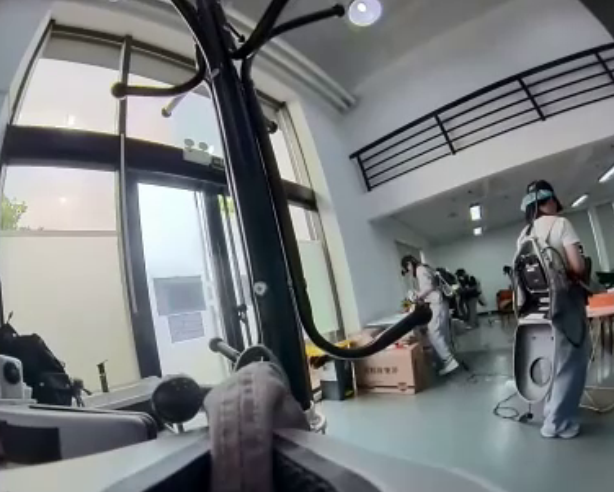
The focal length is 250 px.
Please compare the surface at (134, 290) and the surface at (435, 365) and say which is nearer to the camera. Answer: the surface at (134, 290)
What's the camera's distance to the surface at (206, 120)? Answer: about 2.6 m
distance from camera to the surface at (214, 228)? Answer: about 2.2 m
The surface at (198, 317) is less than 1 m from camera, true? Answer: no
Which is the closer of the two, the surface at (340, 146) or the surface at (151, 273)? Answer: the surface at (151, 273)
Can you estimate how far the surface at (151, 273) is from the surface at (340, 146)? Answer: about 3.9 m
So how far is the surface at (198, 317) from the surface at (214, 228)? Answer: about 0.8 m
